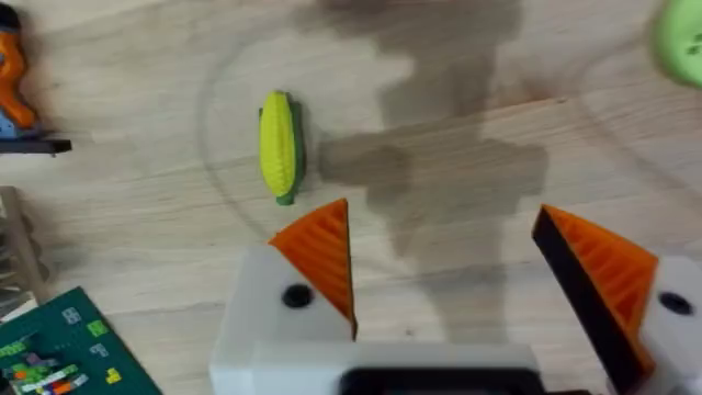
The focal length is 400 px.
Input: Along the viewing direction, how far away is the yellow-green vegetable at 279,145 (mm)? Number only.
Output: 320
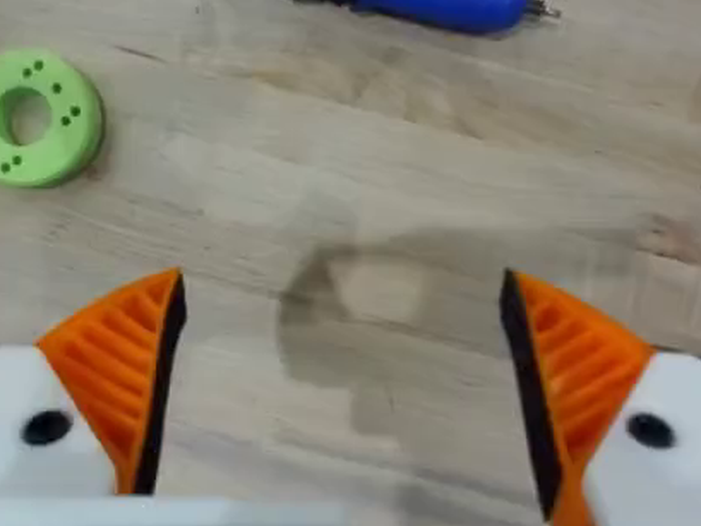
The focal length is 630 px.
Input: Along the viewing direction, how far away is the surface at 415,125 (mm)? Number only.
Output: 418
